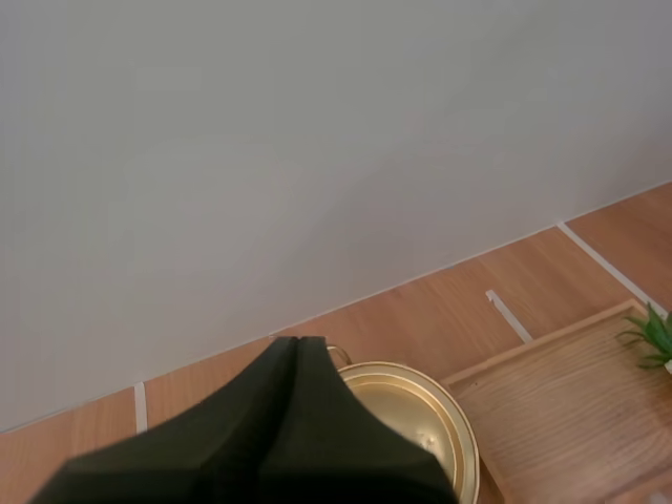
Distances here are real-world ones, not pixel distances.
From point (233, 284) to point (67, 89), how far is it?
23.4 cm

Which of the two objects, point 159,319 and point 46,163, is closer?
point 46,163

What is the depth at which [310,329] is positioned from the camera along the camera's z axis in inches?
20.63

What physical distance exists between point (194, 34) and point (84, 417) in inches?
17.51

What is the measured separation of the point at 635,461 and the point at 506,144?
0.331 metres

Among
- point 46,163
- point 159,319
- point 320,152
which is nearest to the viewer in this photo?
point 46,163

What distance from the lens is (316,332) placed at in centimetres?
52.1

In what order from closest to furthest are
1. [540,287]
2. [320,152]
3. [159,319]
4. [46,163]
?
[46,163]
[320,152]
[159,319]
[540,287]

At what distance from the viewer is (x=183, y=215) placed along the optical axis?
34.2 centimetres

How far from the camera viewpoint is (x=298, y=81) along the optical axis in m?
0.293

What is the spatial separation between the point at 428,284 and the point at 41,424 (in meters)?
0.496

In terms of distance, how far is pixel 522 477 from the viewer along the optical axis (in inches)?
14.98

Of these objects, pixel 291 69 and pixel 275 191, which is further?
pixel 275 191

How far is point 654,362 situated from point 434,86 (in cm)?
38.3

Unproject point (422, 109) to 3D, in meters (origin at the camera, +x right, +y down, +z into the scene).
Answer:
(0.069, -0.123, 0.355)

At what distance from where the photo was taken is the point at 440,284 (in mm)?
552

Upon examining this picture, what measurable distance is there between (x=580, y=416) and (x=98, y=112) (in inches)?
19.56

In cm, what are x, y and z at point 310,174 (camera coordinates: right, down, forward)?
(-2.9, -6.7, 36.1)

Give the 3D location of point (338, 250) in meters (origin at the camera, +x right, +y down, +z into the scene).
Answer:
(-0.006, -0.001, 0.456)

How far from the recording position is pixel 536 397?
429 mm

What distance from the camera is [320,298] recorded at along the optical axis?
0.511m

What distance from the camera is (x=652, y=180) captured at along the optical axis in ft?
2.030
